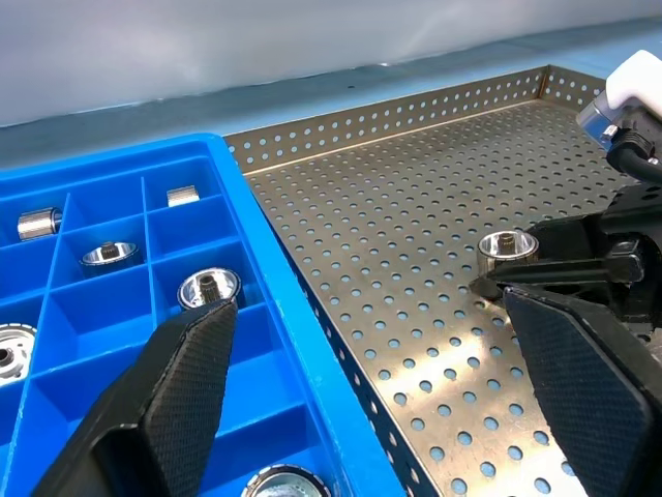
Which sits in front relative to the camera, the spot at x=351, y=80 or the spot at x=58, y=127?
The spot at x=58, y=127.
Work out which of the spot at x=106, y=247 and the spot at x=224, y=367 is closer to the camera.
The spot at x=224, y=367.
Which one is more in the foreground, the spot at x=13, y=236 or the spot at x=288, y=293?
The spot at x=288, y=293.
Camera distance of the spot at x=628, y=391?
About 0.062 meters.
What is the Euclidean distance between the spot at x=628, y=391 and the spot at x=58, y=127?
About 0.590 meters.
